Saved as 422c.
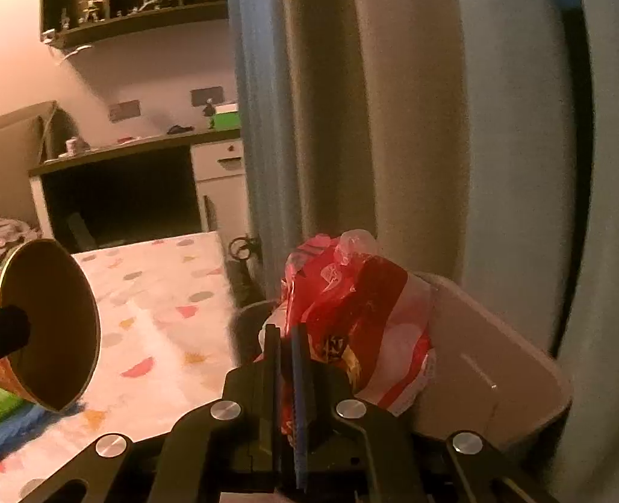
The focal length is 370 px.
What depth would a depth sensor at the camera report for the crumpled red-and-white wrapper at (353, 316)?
Looks like 0.135 meters.

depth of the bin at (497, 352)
0.301 meters.

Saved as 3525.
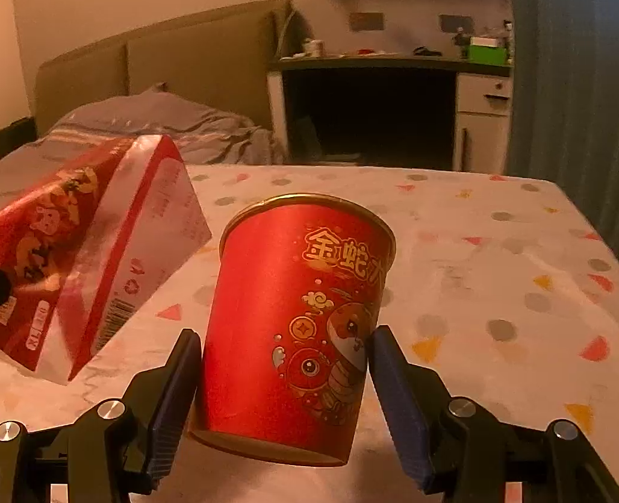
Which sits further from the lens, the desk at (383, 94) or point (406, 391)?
The desk at (383, 94), by depth.

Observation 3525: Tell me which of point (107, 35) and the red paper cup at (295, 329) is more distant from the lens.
Point (107, 35) is the more distant one.

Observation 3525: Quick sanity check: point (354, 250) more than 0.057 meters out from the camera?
Yes

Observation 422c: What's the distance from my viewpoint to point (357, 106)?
0.457 meters or so.

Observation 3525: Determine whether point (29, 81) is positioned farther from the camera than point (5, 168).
Yes

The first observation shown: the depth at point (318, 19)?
It's about 0.414 meters away.

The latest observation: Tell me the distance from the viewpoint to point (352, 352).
Its depth is about 0.106 meters.

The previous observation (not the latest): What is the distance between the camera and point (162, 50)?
Depth: 1.692 meters.

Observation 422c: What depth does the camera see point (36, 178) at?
Maybe 1.228 meters.

